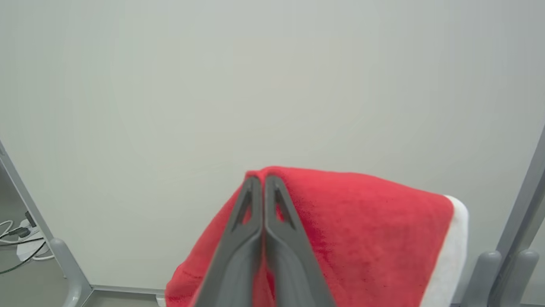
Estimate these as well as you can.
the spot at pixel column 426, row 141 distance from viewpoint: 45.9 cm.
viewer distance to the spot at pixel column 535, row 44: 37.9 cm.
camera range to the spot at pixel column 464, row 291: 59.2 cm.
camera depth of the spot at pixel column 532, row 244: 52.8 cm.
